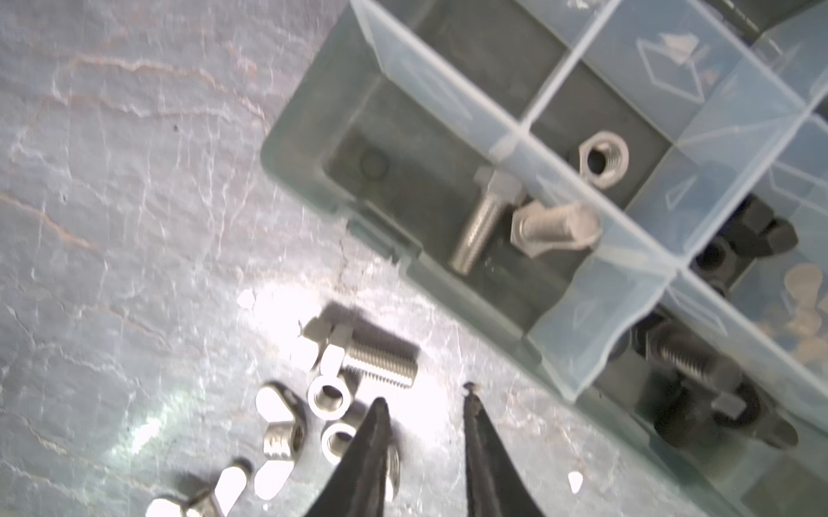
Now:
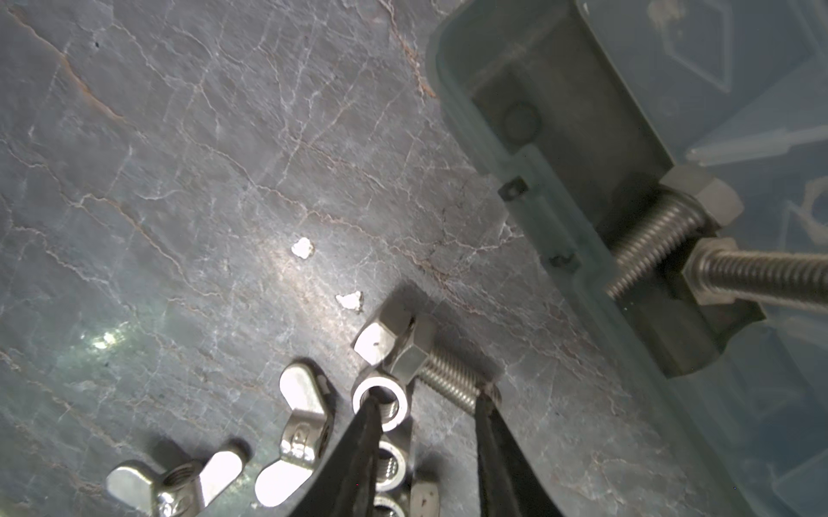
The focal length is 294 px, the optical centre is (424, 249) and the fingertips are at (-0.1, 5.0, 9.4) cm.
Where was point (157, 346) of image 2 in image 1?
[161, 404]
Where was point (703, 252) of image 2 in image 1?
[518, 221]
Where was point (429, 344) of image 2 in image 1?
[345, 341]
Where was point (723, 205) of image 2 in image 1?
[509, 187]
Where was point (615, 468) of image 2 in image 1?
[528, 397]
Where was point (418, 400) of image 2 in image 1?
[362, 388]
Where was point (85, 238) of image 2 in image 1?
[89, 339]
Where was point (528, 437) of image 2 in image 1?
[454, 393]
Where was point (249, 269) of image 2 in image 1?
[212, 326]
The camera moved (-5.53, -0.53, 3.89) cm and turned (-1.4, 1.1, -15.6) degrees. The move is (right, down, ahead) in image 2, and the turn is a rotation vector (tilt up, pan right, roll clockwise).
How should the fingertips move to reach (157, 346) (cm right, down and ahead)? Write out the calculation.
Same point in image 1: (161, 404)
Lens distortion: small
Without the rotation = (161, 404) rotated by (1.4, -1.1, 15.6) degrees = (122, 320)
Parallax in x = 122 - 157 = -35 px
Pixels from centre = 122 - 424 = -302 px
Depth = (focal length · move right - pixels from centre · move ahead) / parallax = (294 · (-5.53) - (-302) · 3.89) / (-35) = (-1625.82 - (-1174.78)) / (-35) = -451.04 / (-35) = 12.9 cm
Right of the camera ≈ -11.8 cm
Down from the camera ≈ 4.0 cm
From the fingertips = (right, down, depth) - fingertips = (-11.8, 4.0, 12.9) - (-0.1, 5.0, 9.4) = (-11.7, -1.0, 3.5) cm
Between the fingers? no
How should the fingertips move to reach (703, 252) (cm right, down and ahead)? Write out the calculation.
Same point in image 1: (518, 221)
Lens distortion: small
Without the rotation = (518, 221) rotated by (1.4, -1.1, 15.6) degrees = (517, 239)
Parallax in x = 517 - 703 = -186 px
Pixels from centre = 517 - 424 = 93 px
Depth = (focal length · move right - pixels from centre · move ahead) / parallax = (294 · (-5.53) - 93 · 3.89) / (-186) = (-1625.82 - 361.77) / (-186) = -1987.59 / (-186) = 10.7 cm
Right of the camera = (x - centre x) · depth / focal length = (703 - 424) · 10.7 / 294 = 10.2 cm
Down from the camera = (y - centre y) · depth / focal length = (252 - 249) · 10.7 / 294 = 0.1 cm
From the fingertips = (right, down, depth) - fingertips = (10.2, 0.1, 10.7) - (-0.1, 5.0, 9.4) = (10.3, -4.9, 1.3) cm
Between the fingers? no
